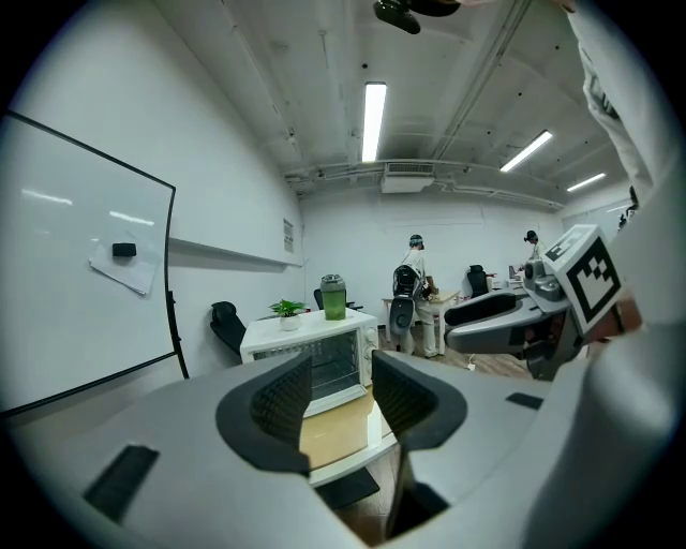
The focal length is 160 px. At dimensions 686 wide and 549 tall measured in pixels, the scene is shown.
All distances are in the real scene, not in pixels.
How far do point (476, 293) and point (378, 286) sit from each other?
216.9 cm

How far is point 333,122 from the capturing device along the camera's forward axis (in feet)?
5.88

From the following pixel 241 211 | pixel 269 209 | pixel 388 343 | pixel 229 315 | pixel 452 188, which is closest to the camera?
pixel 229 315

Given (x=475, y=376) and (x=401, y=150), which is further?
(x=401, y=150)

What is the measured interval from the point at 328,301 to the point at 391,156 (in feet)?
11.30

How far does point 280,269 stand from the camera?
2648mm

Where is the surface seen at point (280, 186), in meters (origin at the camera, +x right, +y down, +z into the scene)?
(-1.067, -1.483, 2.519)

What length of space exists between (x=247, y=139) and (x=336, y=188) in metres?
2.27

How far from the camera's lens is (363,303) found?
337.5 cm

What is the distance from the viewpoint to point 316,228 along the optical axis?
3.55m

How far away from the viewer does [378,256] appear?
3402 mm

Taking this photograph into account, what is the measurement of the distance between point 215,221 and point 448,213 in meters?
4.29

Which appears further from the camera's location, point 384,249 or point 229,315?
point 384,249

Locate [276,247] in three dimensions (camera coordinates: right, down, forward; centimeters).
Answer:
(-97.8, -35.8, 229.0)

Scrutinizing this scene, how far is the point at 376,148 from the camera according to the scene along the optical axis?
6.192 feet

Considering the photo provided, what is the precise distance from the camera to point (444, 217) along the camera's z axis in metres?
3.30

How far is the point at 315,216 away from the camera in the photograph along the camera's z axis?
3.56 meters

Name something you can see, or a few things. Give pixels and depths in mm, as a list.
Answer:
- person (414, 291): 1895 mm
